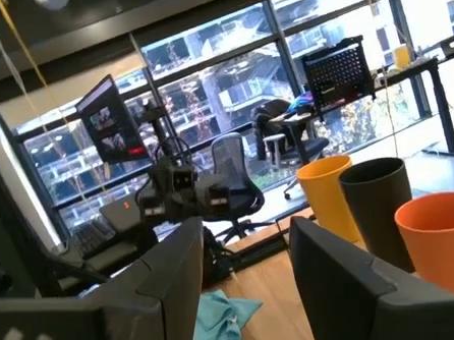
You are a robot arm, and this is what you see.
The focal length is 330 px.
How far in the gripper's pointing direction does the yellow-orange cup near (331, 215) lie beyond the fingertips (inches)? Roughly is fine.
About 14 in.
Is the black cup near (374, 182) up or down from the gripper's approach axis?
Down.
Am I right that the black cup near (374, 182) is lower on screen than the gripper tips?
No.
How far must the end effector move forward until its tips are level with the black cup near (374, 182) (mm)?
About 246 mm.
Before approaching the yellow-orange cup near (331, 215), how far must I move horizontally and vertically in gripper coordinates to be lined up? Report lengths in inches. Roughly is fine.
6 in to the right, then 7 in down.
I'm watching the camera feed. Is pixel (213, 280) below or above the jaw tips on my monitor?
Below.
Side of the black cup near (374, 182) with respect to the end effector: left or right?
Right.
